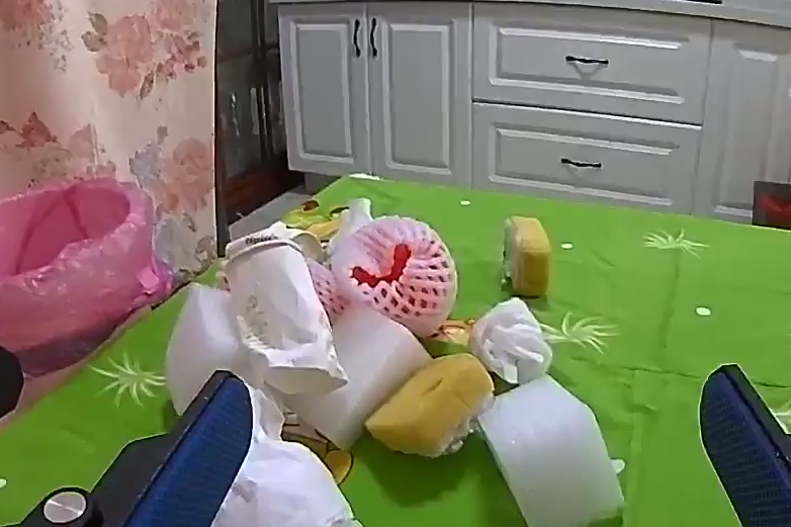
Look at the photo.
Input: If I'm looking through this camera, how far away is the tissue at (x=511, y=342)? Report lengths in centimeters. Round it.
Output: 40 centimeters
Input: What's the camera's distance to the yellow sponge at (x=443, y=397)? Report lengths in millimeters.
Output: 334 millimeters
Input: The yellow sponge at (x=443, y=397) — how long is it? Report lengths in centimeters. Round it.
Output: 7 centimeters
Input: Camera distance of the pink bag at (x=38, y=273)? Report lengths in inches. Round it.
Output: 15 inches
